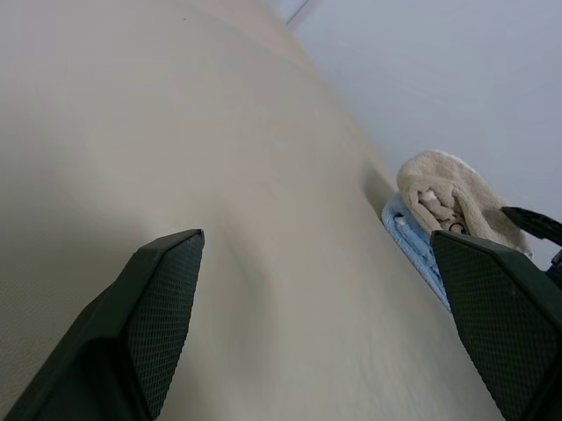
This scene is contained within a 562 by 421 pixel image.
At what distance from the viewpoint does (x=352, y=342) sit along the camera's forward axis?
0.647 ft

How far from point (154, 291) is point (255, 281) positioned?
9.8cm

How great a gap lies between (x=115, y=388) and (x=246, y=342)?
82 millimetres

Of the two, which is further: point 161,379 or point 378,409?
point 378,409

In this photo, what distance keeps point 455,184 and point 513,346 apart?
0.311 m

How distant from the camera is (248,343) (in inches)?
5.43

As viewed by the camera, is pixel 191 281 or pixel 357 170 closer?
pixel 191 281

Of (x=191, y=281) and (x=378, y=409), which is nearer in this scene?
(x=191, y=281)

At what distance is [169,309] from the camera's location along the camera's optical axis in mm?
76

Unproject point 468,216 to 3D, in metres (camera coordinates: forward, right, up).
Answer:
(0.334, 0.182, -0.004)

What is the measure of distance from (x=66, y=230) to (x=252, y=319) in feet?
0.259

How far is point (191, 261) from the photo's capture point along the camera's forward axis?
94 mm

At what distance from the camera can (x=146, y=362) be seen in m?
0.065

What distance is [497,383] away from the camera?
7.2 cm

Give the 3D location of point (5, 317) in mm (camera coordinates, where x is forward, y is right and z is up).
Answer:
(85, -68, -26)

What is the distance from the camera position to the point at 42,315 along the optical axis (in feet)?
0.296

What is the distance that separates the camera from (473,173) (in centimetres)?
35.7

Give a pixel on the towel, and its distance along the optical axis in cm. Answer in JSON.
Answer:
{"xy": [448, 197], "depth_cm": 34.0}
